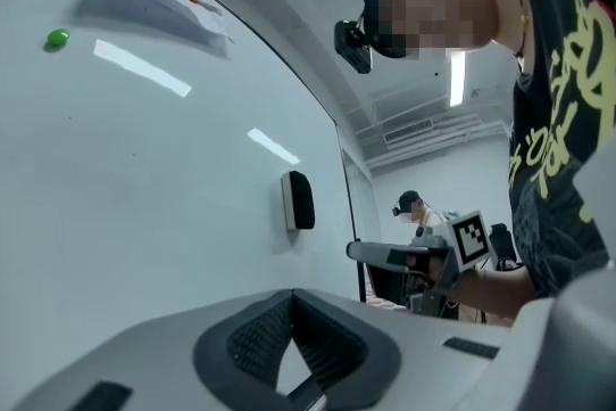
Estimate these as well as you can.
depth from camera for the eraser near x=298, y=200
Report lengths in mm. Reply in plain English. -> The eraser near x=298, y=200 lies at roughly 297 millimeters from the camera.
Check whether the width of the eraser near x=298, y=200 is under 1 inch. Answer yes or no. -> No
